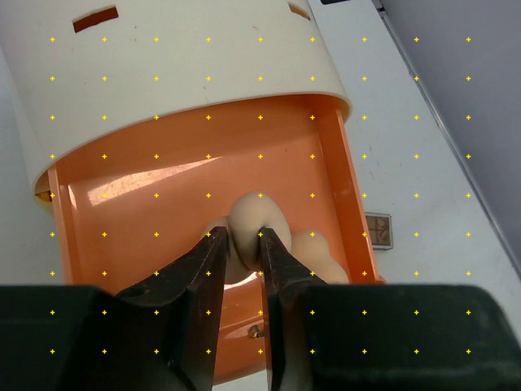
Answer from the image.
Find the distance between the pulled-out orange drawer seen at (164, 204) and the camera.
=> 204 mm
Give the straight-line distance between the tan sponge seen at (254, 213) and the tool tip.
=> 12 mm
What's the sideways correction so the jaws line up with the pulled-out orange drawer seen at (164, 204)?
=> left by 53 mm
